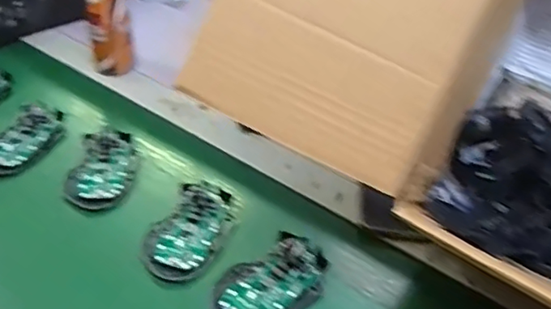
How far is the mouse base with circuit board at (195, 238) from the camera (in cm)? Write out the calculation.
Edge pixels: (222, 187), (156, 278)
Actual span: about 11.0 cm
Span in the image = sqrt((222 - 156)^2 + (278 - 187)^2) = 112 px
Focal length: about 580 px
Distance = focal length * actual span / span in the image = 580 * 11.0 / 112 = 57.0 cm
